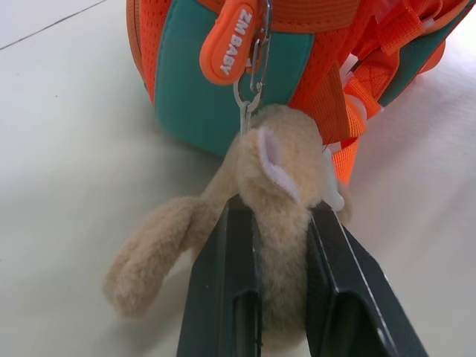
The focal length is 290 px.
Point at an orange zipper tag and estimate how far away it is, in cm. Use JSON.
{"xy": [230, 42], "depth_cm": 7.9}
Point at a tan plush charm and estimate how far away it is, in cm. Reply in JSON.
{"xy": [276, 193], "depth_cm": 7.5}
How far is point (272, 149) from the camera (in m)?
0.08
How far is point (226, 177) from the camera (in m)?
0.09
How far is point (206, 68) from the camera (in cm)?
8.1
